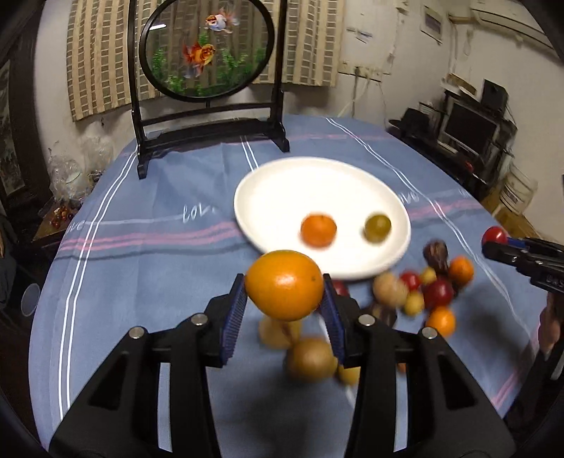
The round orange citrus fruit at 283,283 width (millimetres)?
37 millimetres
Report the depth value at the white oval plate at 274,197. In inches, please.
13.2 inches
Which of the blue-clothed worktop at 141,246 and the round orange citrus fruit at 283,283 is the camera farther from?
the blue-clothed worktop
